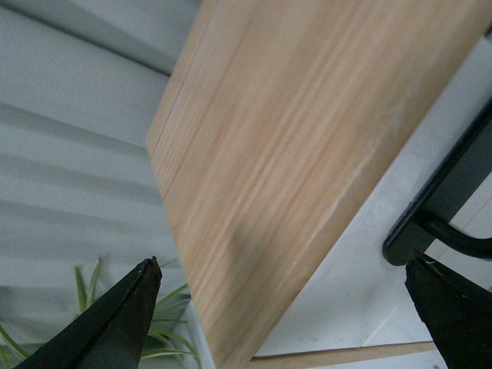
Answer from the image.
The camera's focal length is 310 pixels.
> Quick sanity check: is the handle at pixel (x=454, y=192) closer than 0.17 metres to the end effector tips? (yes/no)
yes
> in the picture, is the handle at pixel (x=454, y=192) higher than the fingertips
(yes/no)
yes
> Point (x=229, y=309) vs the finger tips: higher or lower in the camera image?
lower
